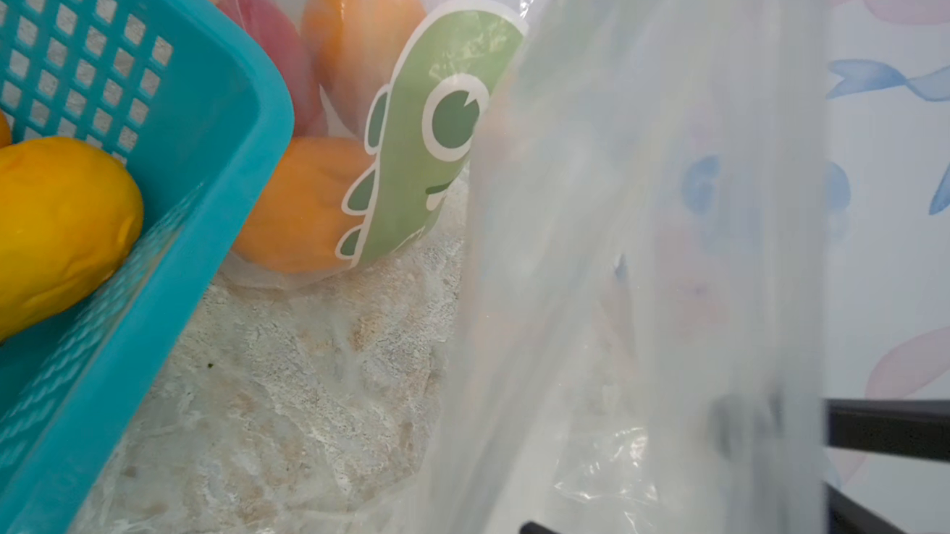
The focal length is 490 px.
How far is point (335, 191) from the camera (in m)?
0.23
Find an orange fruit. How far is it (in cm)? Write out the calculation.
Position in the image: (363, 12)
Edge pixels: (302, 16), (395, 64)
Size in the image = √((395 - 302)² + (64 - 16)²) = 105 px
True size ≈ 4.4 cm
Distance = focal length · true size / size in the image = 490 · 4.4 / 105 = 20.5 cm
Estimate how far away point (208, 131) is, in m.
0.20
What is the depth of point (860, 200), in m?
0.45
